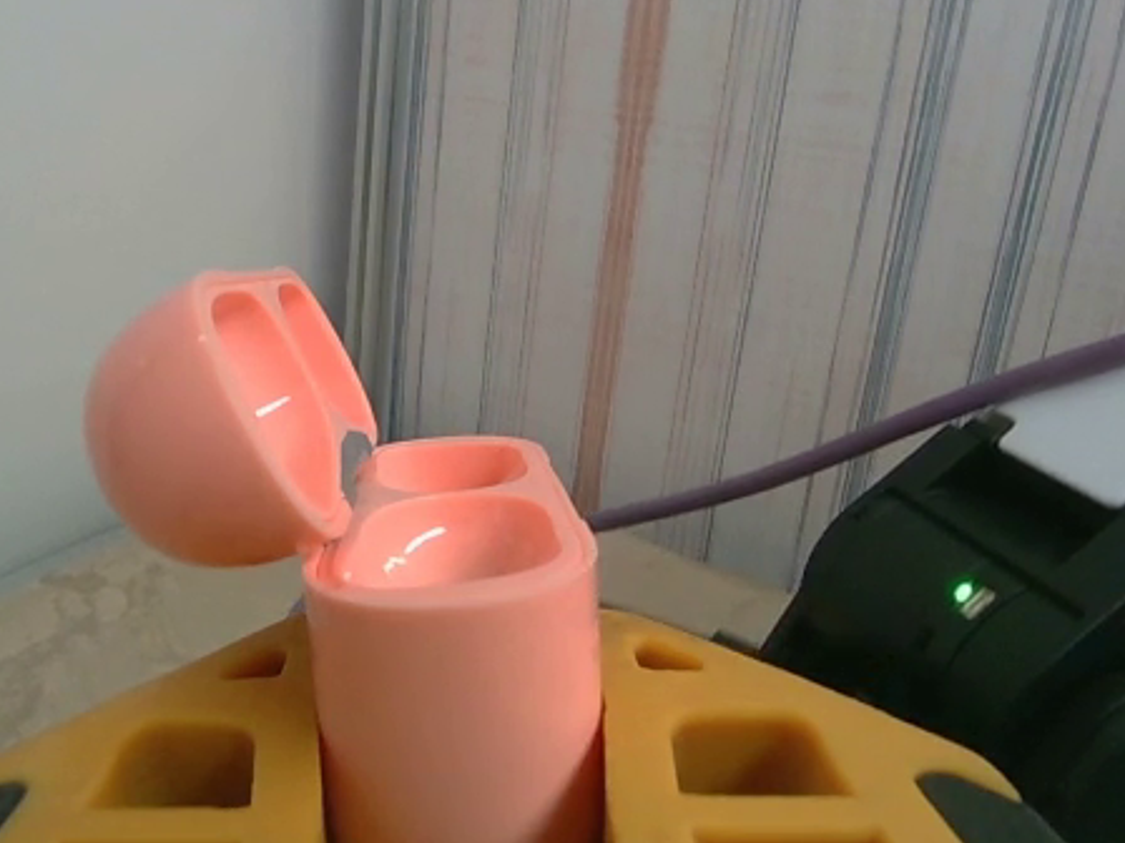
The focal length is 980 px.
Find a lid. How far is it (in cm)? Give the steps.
Location: (229, 412)
Edge pixels: (163, 298), (290, 551)
Span in pixels = √((290 − 163)² + (551 − 298)²) = 283 px
Physical span ≈ 2.0 cm
Depth = focal length × physical span / span in pixels = 980 × 2.0 / 283 = 6.9 cm
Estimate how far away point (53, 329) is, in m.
0.773
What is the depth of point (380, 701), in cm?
6.2
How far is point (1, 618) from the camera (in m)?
0.639
